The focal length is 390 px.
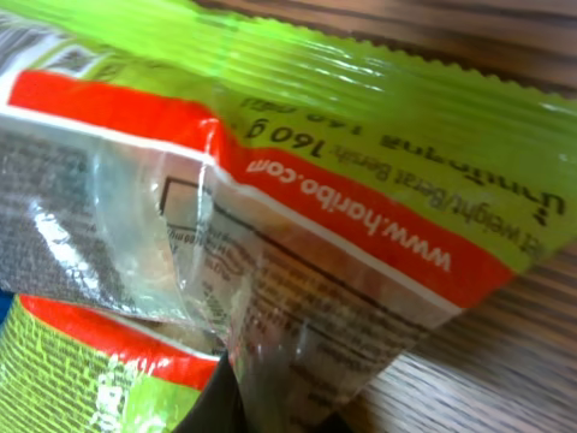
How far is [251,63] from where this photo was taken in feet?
0.316

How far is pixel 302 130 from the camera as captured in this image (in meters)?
0.086

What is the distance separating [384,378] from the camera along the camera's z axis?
0.104 metres

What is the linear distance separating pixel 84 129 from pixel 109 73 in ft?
0.055

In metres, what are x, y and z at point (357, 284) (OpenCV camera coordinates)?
(0.013, 0.013, 0.075)

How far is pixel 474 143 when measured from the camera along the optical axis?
3.14 inches

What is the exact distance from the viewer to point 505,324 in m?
0.087

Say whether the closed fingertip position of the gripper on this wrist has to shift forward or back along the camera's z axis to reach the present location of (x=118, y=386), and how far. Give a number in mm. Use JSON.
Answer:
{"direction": "forward", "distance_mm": 26}

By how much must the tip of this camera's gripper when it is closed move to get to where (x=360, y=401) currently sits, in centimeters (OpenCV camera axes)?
(2.5, 1.7, 1.4)

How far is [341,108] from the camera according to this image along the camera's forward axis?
0.090 m

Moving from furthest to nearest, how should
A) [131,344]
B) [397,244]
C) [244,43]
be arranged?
1. [131,344]
2. [244,43]
3. [397,244]

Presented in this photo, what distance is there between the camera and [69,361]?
0.124m

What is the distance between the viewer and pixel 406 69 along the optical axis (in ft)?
0.269

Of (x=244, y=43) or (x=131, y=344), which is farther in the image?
(x=131, y=344)

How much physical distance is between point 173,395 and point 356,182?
0.281 ft

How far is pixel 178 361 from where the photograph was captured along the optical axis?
115 millimetres

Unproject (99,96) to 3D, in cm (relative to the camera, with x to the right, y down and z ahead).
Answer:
(-5.0, -3.2, 10.0)

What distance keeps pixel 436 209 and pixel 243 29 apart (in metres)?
0.063

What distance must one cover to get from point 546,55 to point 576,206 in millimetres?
28

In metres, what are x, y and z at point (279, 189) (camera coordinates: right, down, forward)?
(-0.002, -0.005, 0.079)

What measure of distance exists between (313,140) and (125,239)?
0.189 ft

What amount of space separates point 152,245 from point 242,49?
0.055 m

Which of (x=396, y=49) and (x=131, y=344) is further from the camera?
(x=131, y=344)

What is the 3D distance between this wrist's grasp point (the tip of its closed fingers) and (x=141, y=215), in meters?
0.047

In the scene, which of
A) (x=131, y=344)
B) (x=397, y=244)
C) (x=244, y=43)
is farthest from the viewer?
(x=131, y=344)

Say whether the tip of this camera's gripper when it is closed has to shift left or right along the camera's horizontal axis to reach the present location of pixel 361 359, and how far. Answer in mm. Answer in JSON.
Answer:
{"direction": "right", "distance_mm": 20}
